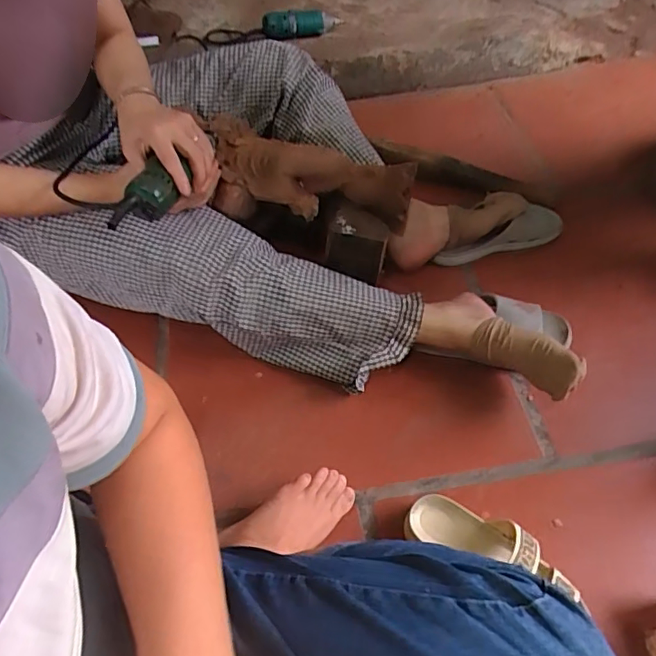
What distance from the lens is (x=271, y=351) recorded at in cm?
75.7

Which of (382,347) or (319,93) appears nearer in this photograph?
(382,347)

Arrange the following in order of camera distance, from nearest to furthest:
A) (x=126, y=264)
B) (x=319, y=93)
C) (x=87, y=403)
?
(x=87, y=403) → (x=126, y=264) → (x=319, y=93)

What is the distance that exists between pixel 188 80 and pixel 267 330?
46.0 cm

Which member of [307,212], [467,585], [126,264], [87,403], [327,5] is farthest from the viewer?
[327,5]

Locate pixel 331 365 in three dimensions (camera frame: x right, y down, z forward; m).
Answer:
(0.005, 0.053, 0.746)

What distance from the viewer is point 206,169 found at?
0.66 metres

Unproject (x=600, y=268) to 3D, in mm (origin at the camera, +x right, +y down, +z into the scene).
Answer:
(457, -101, 873)

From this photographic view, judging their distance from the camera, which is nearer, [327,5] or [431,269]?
[431,269]

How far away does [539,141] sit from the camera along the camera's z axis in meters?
1.25

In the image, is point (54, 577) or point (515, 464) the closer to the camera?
point (54, 577)

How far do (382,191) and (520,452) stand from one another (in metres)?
0.41

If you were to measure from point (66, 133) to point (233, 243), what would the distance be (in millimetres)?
319

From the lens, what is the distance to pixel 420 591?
1.042 ft

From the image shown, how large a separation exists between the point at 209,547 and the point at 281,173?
0.55 m

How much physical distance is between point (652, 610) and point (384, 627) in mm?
448

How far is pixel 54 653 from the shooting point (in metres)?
0.23

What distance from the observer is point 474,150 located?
1.28 metres

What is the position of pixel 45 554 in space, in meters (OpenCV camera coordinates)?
(-0.125, 0.100, 0.231)

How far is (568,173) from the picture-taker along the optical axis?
1.24m

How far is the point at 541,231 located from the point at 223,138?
1.775 feet

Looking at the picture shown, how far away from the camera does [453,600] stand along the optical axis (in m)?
0.31

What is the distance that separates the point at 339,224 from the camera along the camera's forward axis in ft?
2.50
